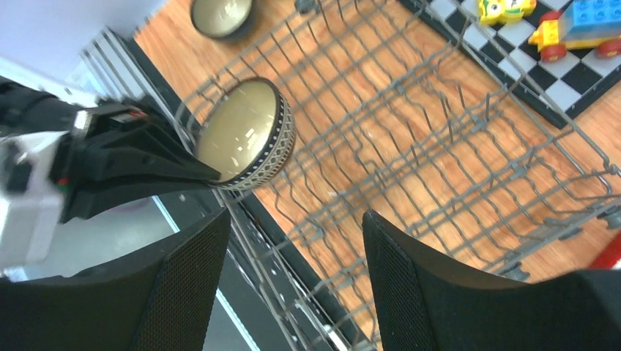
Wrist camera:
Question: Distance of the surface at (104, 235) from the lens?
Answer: Around 0.616 meters

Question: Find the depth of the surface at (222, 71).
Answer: Around 0.600 meters

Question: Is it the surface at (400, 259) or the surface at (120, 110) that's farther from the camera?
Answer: The surface at (120, 110)

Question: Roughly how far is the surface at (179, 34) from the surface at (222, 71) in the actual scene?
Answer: Around 0.143 meters

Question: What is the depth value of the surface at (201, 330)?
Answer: Around 0.112 meters

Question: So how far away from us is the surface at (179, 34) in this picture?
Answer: Around 0.645 meters

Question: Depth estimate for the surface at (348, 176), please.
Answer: Around 0.495 meters

